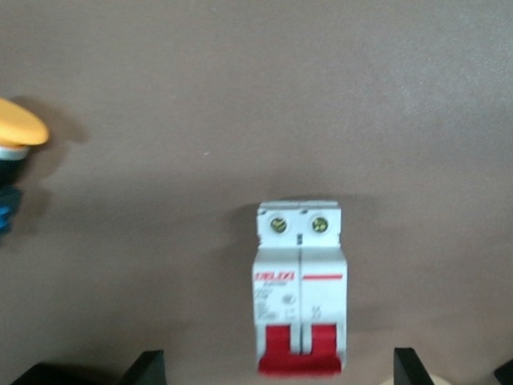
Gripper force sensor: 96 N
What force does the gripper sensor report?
The gripper force sensor reports 96 N.
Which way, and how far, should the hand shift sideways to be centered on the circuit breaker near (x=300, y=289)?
Looks like 0.9cm to the right.
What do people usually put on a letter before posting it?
A postage stamp
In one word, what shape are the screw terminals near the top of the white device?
Round
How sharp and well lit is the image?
Slightly soft, dimly lit
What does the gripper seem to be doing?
Approaching an object to pick up
